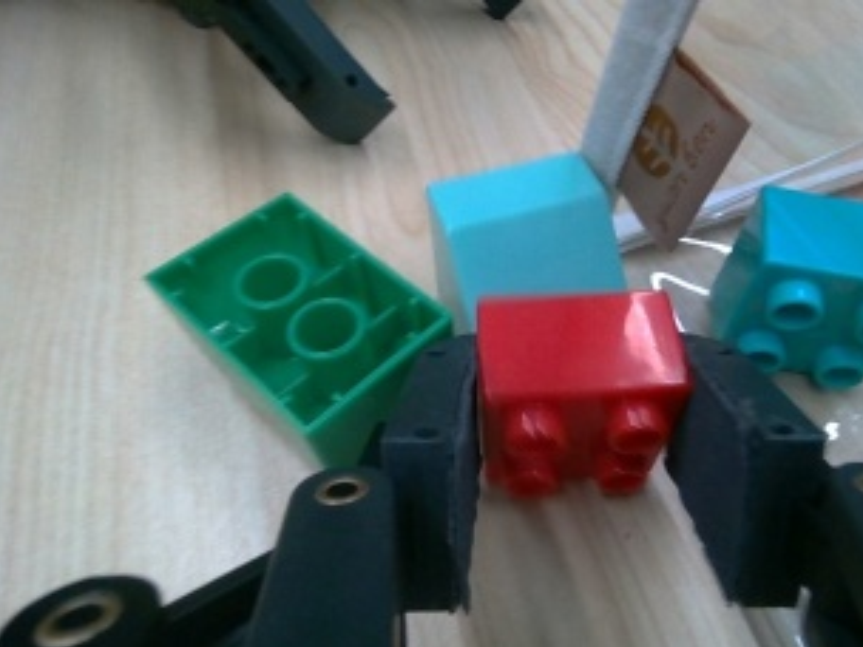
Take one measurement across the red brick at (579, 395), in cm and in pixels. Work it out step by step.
Real size ≈ 2.6 cm
Edges: (483, 400), (687, 390)
Size in the image = √((687 - 483)² + (400 - 390)²) = 204 px
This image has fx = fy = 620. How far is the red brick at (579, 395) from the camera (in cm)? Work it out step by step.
Depth = focal length · real size / size in the image = 620 · 2.6 / 204 = 7.9 cm
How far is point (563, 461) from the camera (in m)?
0.09
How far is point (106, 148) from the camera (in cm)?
16.8
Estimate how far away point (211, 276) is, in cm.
11.4
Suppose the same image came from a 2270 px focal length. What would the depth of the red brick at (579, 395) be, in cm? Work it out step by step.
Depth = focal length · real size / size in the image = 2270 · 2.6 / 204 = 28.9 cm
